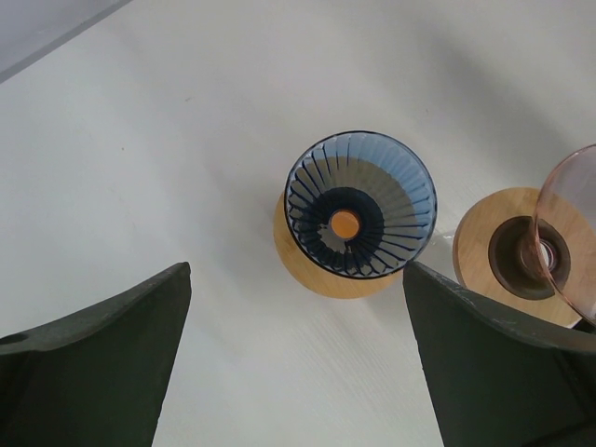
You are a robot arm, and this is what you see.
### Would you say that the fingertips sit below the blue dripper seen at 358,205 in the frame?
yes

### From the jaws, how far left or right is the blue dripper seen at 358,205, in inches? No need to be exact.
right 2

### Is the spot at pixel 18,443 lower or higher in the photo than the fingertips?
lower

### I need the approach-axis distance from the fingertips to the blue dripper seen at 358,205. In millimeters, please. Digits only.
119

